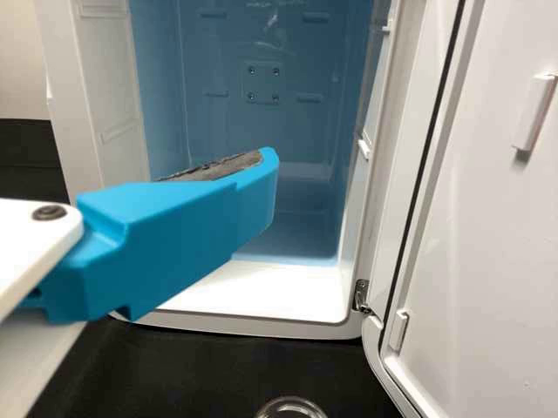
Looking through the camera, the spot at pixel column 499, row 382 is about 21.1 cm away.
The real-world distance between the spot at pixel column 344, row 65 and the spot at pixel column 339, row 369 is approximately 31.0 cm.
Looking through the camera, the spot at pixel column 286, row 318 is about 34.7 cm away.
